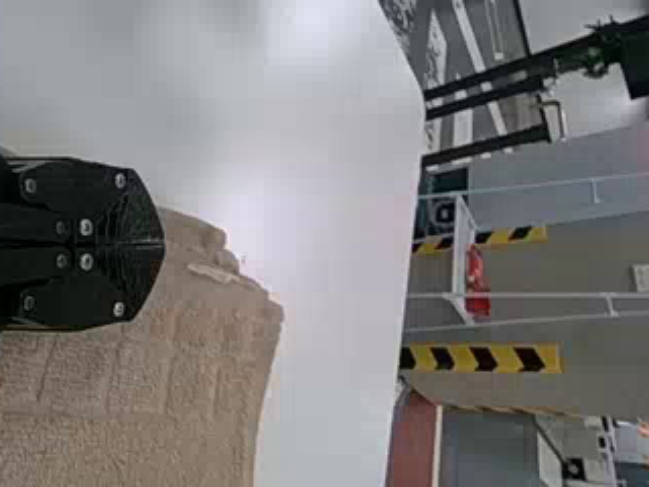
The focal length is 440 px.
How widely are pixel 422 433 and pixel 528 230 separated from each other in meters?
1.347

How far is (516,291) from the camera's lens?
2.070m

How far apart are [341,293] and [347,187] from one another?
0.108 meters

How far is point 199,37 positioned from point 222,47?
0.071 ft

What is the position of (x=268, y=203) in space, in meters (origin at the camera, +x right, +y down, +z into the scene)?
(-0.043, -0.030, 0.333)

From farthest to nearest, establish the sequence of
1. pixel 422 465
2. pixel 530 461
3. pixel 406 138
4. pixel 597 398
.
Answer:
1. pixel 530 461
2. pixel 422 465
3. pixel 597 398
4. pixel 406 138

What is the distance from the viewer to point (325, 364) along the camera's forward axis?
36.8 cm

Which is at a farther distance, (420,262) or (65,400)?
(420,262)

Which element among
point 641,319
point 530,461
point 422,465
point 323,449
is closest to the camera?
point 323,449

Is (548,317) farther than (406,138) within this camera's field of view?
Yes

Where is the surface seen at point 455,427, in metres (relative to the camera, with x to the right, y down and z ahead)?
(0.949, 1.338, 3.231)

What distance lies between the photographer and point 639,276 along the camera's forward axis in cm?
181.7

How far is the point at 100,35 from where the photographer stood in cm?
23.0

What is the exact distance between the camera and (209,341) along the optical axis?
25.3 cm

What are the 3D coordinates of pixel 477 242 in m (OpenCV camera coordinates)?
(0.797, -0.006, 2.325)

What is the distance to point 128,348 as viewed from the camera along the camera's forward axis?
8.36 inches

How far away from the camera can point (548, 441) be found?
249.11 inches

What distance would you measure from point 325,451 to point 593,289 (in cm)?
191.9

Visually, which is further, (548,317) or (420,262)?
(420,262)

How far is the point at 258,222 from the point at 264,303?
6.2cm

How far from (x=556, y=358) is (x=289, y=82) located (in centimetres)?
186.2

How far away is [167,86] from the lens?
0.264 metres

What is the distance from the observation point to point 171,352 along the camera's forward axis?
0.761 feet
